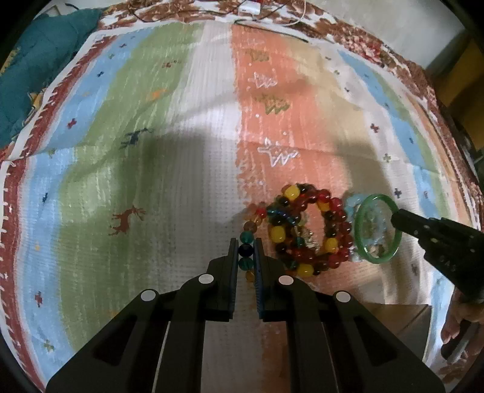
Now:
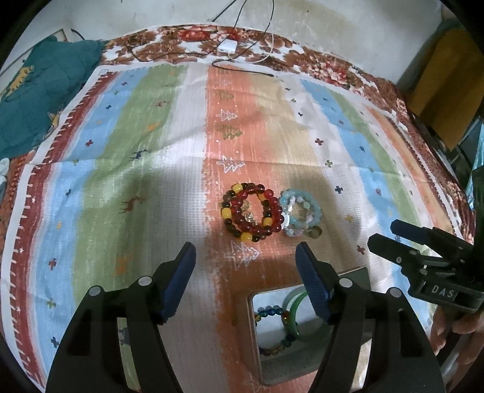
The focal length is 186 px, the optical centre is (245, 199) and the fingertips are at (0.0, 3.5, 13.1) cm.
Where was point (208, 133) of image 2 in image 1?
[243, 104]
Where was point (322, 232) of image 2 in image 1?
[384, 252]
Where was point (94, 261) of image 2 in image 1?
[85, 305]
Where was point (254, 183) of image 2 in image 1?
[315, 186]
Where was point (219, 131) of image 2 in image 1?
[258, 101]
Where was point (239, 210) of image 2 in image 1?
[296, 228]
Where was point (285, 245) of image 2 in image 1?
[348, 275]
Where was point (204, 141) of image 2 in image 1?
[237, 116]
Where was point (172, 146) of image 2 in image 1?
[187, 122]
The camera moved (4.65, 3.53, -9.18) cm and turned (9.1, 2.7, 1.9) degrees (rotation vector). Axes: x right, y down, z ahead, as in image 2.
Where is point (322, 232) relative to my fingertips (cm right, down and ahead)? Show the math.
In image 1: (384, 252)
Lens distortion: too large to triangulate
Depth ~ 25.8 cm
Right of the camera ~ 11.5 cm
Down from the camera ~ 4.9 cm
Offset = (right, down, depth) - fingertips = (11.5, 4.9, 25.8) - (0.0, 3.5, 13.1) = (11.5, 1.4, 12.7) cm
Is that point where the fingertips would close? no
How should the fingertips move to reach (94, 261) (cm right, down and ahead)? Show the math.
In image 1: (85, 305)
Lens distortion: too large to triangulate
Depth ~ 16.3 cm
Right of the camera ~ -18.6 cm
Down from the camera ~ 7.5 cm
Offset = (right, down, depth) - fingertips = (-18.6, 7.5, 16.3) - (0.0, 3.5, 13.1) = (-18.6, 4.0, 3.2) cm
Is that point where the fingertips would close? no
